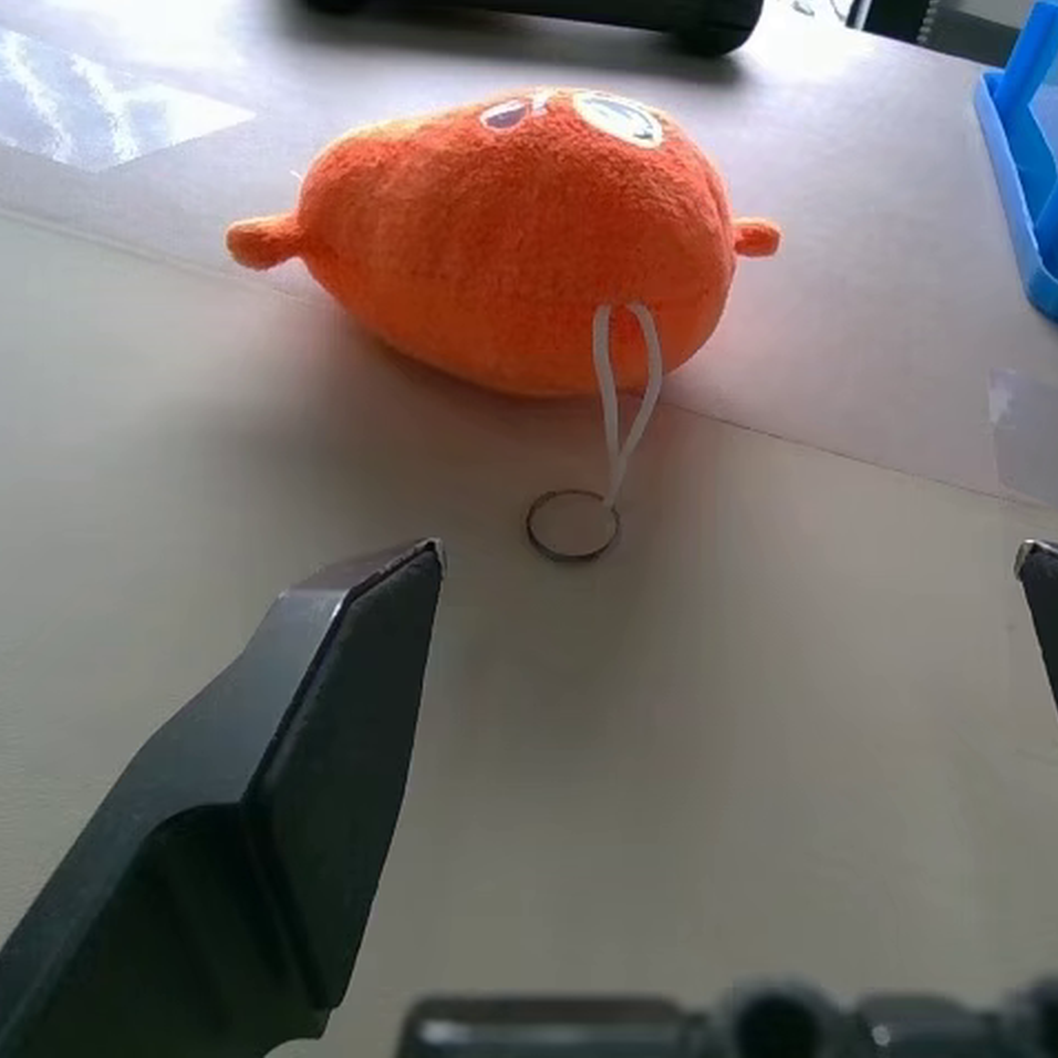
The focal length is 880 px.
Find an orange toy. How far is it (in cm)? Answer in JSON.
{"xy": [496, 235], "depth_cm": 17.5}
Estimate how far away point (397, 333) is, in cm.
19.5
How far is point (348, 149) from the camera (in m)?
0.192
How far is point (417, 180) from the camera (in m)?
0.179
